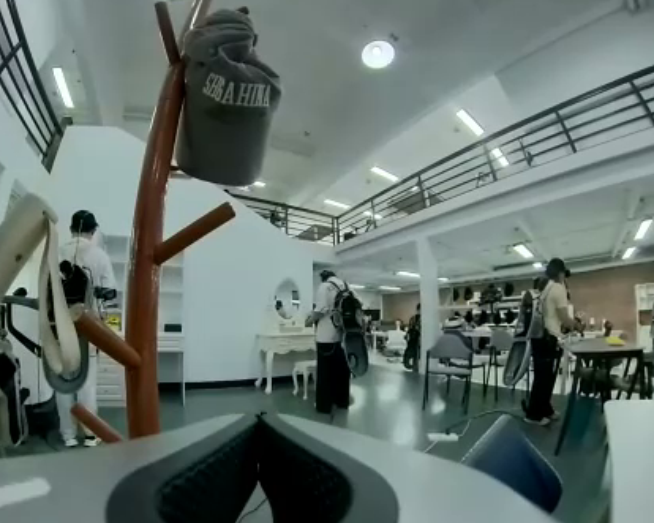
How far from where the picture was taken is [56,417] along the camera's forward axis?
2.729 feet

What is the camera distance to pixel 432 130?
480.7 centimetres

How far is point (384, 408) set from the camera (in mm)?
2277

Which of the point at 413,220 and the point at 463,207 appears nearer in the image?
the point at 463,207

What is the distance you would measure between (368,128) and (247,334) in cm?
475.3

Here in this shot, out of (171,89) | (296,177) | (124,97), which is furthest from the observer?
(296,177)

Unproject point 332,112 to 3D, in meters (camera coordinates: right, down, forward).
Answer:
(0.230, -3.039, 4.739)

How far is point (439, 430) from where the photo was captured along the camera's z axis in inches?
68.56

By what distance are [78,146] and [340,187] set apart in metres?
5.710

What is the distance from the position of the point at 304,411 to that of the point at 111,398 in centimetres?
198.0

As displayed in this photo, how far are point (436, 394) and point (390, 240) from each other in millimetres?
2693

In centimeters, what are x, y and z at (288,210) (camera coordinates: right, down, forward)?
(-84.3, -115.8, 541.0)

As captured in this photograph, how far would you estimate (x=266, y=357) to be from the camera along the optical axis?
2.873 meters

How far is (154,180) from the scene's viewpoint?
0.211 metres

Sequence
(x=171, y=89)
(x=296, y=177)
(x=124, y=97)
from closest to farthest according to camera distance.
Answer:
1. (x=171, y=89)
2. (x=124, y=97)
3. (x=296, y=177)

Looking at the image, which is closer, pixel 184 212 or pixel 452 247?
pixel 184 212

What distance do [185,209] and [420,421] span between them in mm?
3552

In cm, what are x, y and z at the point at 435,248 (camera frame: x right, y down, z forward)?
(196.5, -25.7, 442.2)

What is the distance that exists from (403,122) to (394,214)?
193.3 centimetres

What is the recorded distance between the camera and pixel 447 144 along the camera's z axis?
5035 millimetres

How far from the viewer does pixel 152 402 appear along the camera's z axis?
16.4 centimetres

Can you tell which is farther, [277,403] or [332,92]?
[332,92]

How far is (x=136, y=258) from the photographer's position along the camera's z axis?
0.186 metres
